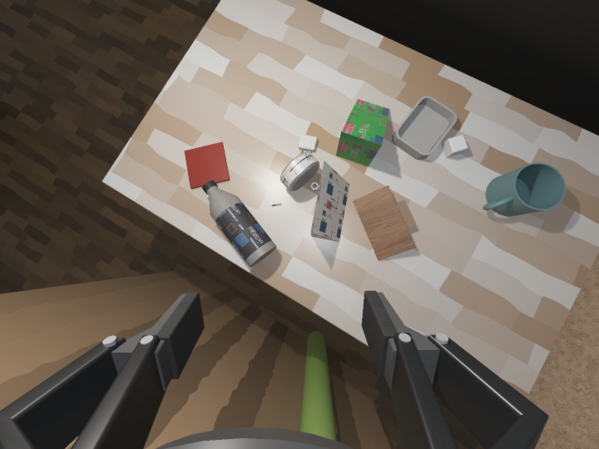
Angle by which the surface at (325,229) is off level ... 62°
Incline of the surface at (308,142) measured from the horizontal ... 0°
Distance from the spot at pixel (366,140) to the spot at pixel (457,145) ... 21.9 cm
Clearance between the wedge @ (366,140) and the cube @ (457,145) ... 13.2 cm
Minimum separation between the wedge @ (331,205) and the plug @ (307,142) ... 5.6 cm
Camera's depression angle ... 83°
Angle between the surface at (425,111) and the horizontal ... 1°
